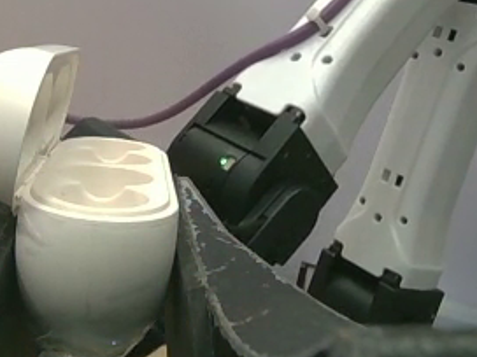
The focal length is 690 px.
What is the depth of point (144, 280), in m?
0.109
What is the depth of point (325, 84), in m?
0.357
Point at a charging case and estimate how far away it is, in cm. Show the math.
Position in the image: (92, 200)
Opposite edges: (18, 49), (138, 339)
Size in the image = √((138 − 18)² + (339 − 49)²) = 314 px
Real size ≈ 5.4 cm
Distance = focal length × real size ÷ size in the image = 690 × 5.4 ÷ 314 = 11.9 cm
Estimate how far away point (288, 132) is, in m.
0.338
